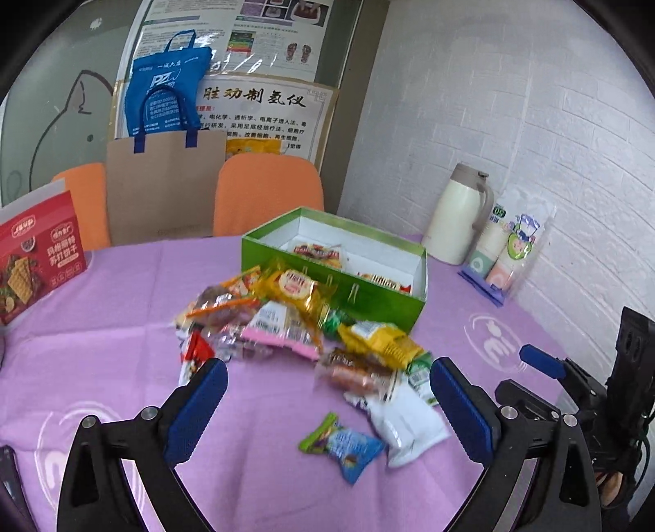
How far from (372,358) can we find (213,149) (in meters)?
0.781

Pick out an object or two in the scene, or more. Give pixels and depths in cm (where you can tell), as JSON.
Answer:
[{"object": "blue candy packet", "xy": [348, 444], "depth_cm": 18.8}, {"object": "purple tablecloth", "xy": [102, 348]}]

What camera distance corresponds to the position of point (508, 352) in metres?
0.355

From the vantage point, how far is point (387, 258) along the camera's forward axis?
20.21 inches

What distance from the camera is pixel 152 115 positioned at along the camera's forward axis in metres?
0.551

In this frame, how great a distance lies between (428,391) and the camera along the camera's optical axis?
249 millimetres

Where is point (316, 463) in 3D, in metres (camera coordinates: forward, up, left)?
(0.185, -0.156, 0.011)

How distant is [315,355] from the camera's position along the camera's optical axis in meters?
0.259

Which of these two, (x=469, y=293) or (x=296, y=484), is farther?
(x=469, y=293)

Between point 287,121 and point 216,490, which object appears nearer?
point 216,490

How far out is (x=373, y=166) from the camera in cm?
96.6

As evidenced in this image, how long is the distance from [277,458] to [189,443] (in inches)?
5.97

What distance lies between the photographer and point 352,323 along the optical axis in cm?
30.7

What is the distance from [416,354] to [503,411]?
0.739ft

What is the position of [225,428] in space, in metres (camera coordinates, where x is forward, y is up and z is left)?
(0.192, -0.129, 0.095)

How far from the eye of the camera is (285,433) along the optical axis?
0.203 m

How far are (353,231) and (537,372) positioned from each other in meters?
0.464

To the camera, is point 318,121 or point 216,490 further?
point 318,121
